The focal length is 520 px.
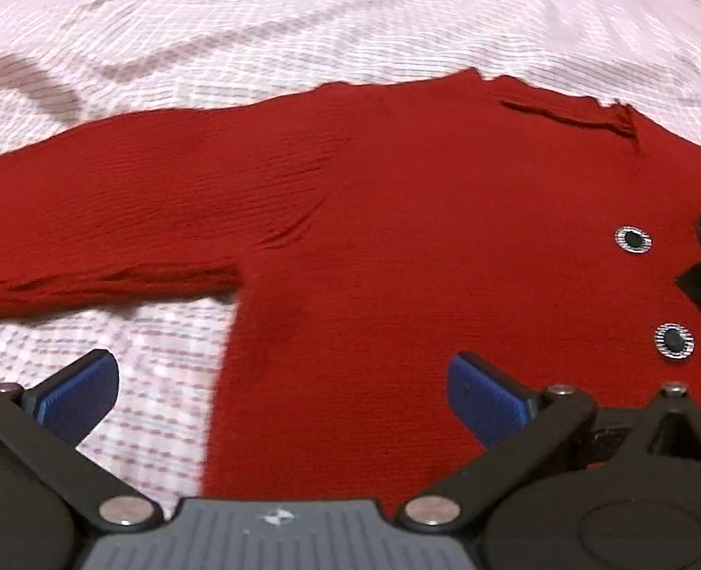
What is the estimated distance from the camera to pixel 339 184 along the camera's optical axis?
277 mm

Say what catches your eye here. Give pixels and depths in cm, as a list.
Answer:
- pink bed cover [213,8]: 43.3 cm
- red sweater [421,230]: 26.3 cm

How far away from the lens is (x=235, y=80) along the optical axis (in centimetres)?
34.1

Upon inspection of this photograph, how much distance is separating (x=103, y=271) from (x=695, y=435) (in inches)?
8.52

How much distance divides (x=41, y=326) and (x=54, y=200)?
0.073 meters

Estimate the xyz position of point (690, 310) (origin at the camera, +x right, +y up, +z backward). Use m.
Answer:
(0.190, -0.018, -0.245)

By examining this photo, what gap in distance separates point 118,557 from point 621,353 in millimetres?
232

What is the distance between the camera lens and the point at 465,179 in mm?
294

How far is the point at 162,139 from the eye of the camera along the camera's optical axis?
10.83 inches

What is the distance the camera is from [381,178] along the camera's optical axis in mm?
284

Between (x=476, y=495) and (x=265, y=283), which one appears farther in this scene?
(x=265, y=283)

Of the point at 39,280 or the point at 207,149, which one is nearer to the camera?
the point at 39,280

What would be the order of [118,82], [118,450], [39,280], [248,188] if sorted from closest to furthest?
[118,450] → [39,280] → [248,188] → [118,82]

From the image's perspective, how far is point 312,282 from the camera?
0.231 metres

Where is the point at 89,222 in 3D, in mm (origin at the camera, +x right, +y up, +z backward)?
(-125, 29, -228)

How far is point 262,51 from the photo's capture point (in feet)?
1.228

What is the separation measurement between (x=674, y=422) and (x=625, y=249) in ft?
0.703

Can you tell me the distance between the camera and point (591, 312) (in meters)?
0.239
